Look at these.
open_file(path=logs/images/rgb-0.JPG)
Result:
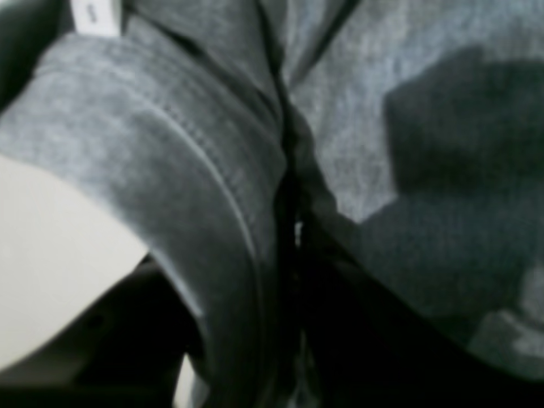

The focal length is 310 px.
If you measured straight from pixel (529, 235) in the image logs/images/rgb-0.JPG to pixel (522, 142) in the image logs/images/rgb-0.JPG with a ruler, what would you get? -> 26 mm
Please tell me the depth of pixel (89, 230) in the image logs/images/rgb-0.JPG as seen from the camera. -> 146 mm
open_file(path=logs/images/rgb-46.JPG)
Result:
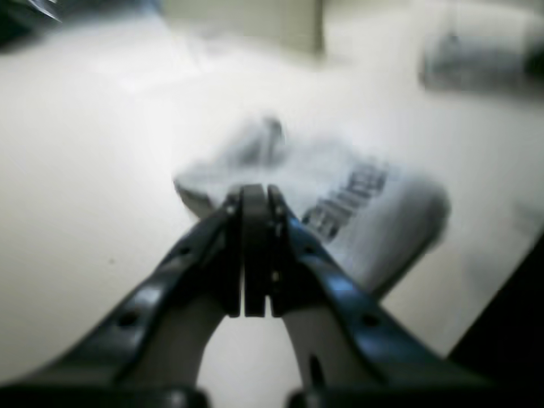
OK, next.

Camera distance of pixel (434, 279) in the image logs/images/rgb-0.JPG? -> 96 mm
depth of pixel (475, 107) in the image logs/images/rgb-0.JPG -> 81 mm
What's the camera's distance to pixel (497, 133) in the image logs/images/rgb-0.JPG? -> 82 mm
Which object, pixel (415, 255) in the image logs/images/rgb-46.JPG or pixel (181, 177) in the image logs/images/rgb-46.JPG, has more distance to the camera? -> pixel (181, 177) in the image logs/images/rgb-46.JPG
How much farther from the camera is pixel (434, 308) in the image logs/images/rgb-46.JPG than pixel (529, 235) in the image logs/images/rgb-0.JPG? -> 147 mm
